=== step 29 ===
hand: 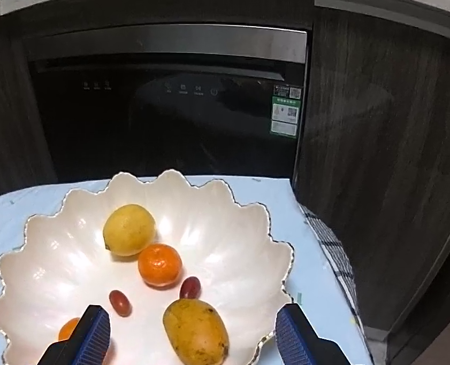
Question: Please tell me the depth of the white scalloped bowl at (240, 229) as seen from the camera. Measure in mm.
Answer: ~341 mm

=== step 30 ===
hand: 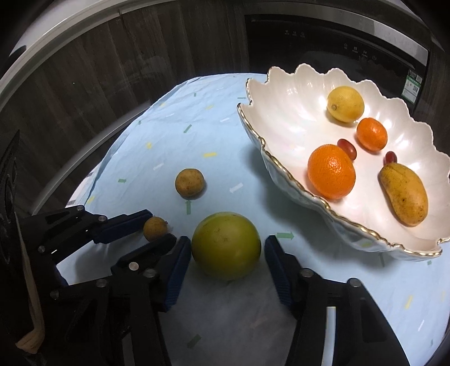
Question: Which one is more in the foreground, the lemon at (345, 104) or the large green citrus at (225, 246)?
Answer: the large green citrus

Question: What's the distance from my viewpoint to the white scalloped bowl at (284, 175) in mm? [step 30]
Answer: ~84 mm

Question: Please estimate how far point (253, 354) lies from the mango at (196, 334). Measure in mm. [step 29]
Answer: ~55 mm

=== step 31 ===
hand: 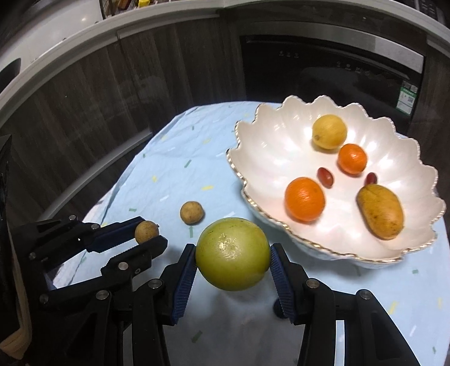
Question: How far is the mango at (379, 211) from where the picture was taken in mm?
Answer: ~143 mm

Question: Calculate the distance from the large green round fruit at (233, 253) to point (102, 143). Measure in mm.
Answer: ~536 mm

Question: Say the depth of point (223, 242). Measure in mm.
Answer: ~95 mm

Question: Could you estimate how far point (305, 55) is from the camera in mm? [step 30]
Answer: ~350 mm

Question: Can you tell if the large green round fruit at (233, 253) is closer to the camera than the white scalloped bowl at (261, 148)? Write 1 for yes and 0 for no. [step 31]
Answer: 1

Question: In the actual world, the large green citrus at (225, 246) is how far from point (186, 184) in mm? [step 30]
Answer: ~75 mm

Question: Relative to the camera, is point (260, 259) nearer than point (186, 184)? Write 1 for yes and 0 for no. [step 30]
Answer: 1

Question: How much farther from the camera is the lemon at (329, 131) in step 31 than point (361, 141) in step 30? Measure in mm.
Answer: 70 mm

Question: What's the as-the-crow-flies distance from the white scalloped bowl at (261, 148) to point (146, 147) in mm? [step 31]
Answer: ~220 mm

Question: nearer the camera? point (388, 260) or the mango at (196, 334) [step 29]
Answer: the mango at (196, 334)

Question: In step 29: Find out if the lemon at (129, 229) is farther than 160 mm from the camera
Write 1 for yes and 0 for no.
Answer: 1

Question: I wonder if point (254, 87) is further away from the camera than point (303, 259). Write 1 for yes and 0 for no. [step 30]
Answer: 1

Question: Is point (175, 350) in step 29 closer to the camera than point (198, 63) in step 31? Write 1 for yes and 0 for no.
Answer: 1

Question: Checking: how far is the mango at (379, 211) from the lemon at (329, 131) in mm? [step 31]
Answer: ~134 mm

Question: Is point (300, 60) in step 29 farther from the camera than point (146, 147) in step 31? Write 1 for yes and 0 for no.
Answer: 1

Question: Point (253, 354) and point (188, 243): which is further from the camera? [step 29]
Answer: point (188, 243)

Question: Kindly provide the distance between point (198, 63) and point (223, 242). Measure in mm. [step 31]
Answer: ~622 mm

